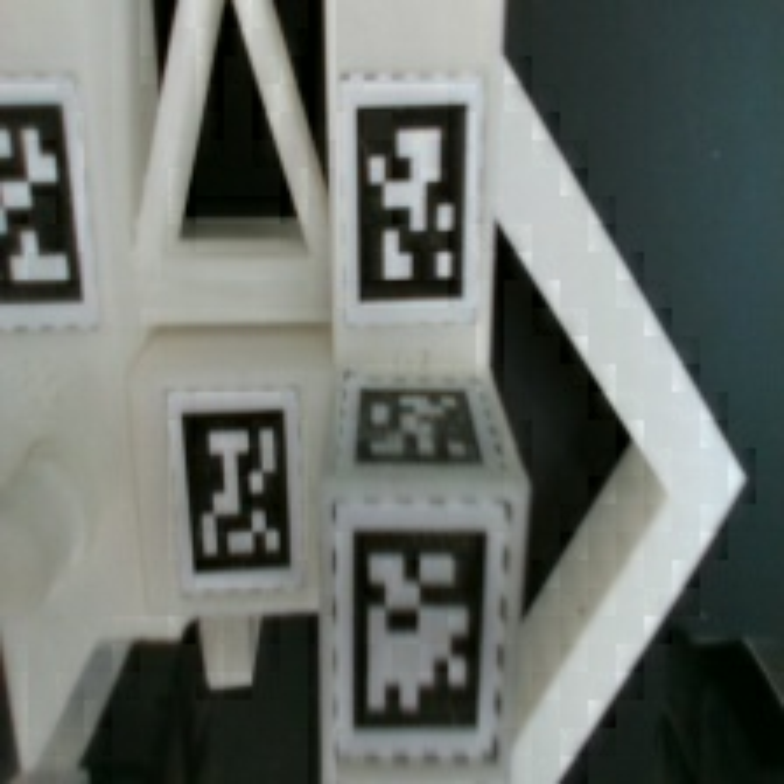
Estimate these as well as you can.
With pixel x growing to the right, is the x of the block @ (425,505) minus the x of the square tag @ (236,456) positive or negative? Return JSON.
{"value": "positive"}
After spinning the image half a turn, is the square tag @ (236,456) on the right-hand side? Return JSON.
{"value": "yes"}
